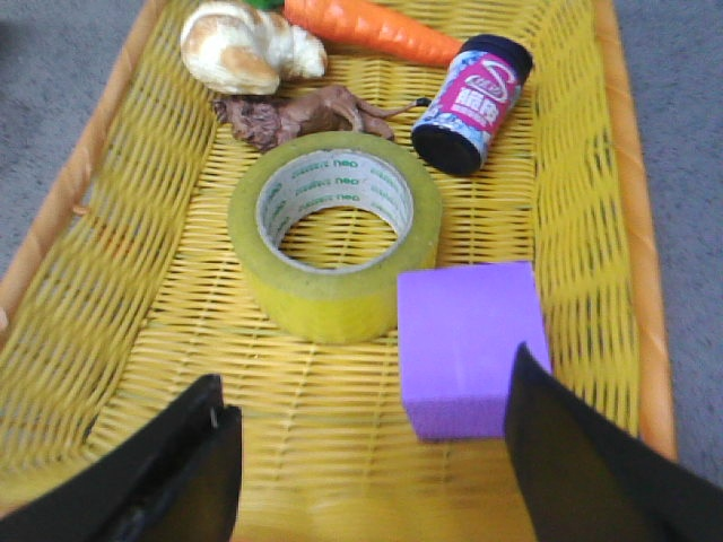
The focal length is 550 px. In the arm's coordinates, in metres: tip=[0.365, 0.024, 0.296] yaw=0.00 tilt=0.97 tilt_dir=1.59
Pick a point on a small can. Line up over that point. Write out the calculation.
Small can: at (475, 102)
Going straight down, the gripper lands at: (383, 522)
Error right in the image ≈ 0.061 m
Error up in the image ≈ 0.223 m
Image right, in the arm's axes = (cos(yaw), sin(yaw)) = (cos(0.00), sin(0.00)) = (1.000, 0.000)
Image up, in the arm's axes = (-sin(yaw), cos(yaw)) = (0.000, 1.000)
Move = error right * image right + error up * image up = 0.061 * (1.000, 0.000) + 0.223 * (0.000, 1.000) = (0.061, 0.223) m
Target = tip + move = (0.365, 0.024) + (0.061, 0.223) = (0.426, 0.247) m
Length of the move = sqrt(0.061^2 + 0.223^2) = 0.231 m
Already lined up (within 0.02 m)? 0.231 >= 0.02, so no
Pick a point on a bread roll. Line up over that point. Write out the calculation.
Bread roll: at (250, 47)
Going straight down, the gripper lands at: (383, 522)
Error right in the image ≈ -0.069 m
Error up in the image ≈ 0.250 m
Image right, in the arm's axes = (cos(yaw), sin(yaw)) = (cos(0.00), sin(0.00)) = (1.000, 0.000)
Image up, in the arm's axes = (-sin(yaw), cos(yaw)) = (0.000, 1.000)
Move = error right * image right + error up * image up = -0.069 * (1.000, 0.000) + 0.250 * (0.000, 1.000) = (-0.069, 0.250) m
Target = tip + move = (0.365, 0.024) + (-0.069, 0.250) = (0.296, 0.274) m
Length of the move = sqrt((-0.069)^2 + 0.250^2) = 0.259 m
Already lined up (within 0.02 m)? 0.259 >= 0.02, so no
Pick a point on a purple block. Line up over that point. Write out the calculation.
Purple block: at (471, 346)
Going straight down, the gripper lands at: (383, 522)
Error right in the image ≈ 0.038 m
Error up in the image ≈ 0.058 m
Image right, in the arm's axes = (cos(yaw), sin(yaw)) = (cos(0.00), sin(0.00)) = (1.000, 0.000)
Image up, in the arm's axes = (-sin(yaw), cos(yaw)) = (0.000, 1.000)
Move = error right * image right + error up * image up = 0.038 * (1.000, 0.000) + 0.058 * (0.000, 1.000) = (0.038, 0.058) m
Target = tip + move = (0.365, 0.024) + (0.038, 0.058) = (0.403, 0.082) m
Length of the move = sqrt(0.038^2 + 0.058^2) = 0.069 m
Already lined up (within 0.02 m)? 0.069 >= 0.02, so no
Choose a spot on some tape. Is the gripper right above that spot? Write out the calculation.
Tape: at (337, 235)
Going straight down, the gripper lands at: (383, 522)
Error right in the image ≈ -0.023 m
Error up in the image ≈ 0.166 m
Image right, in the arm's axes = (cos(yaw), sin(yaw)) = (cos(0.00), sin(0.00)) = (1.000, 0.000)
Image up, in the arm's axes = (-sin(yaw), cos(yaw)) = (0.000, 1.000)
Move = error right * image right + error up * image up = -0.023 * (1.000, 0.000) + 0.166 * (0.000, 1.000) = (-0.023, 0.166) m
Target = tip + move = (0.365, 0.024) + (-0.023, 0.166) = (0.342, 0.190) m
Length of the move = sqrt((-0.023)^2 + 0.166^2) = 0.168 m
Lined up (within 0.02 m)? 0.168 >= 0.02, so no
